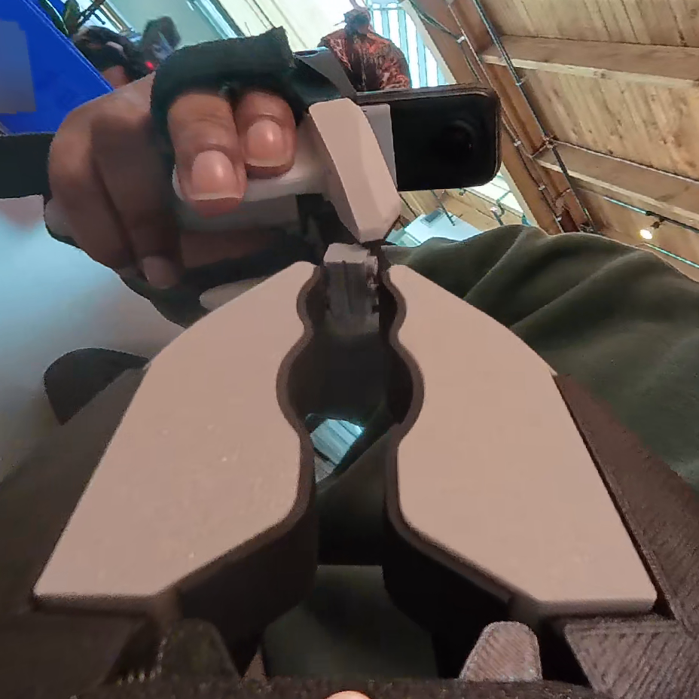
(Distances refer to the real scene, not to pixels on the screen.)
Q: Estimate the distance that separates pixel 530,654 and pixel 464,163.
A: 240 mm
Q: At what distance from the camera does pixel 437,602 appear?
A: 73 mm
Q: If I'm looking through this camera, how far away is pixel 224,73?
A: 168 mm
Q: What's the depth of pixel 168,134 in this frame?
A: 176 mm
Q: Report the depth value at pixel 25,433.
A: 267 mm
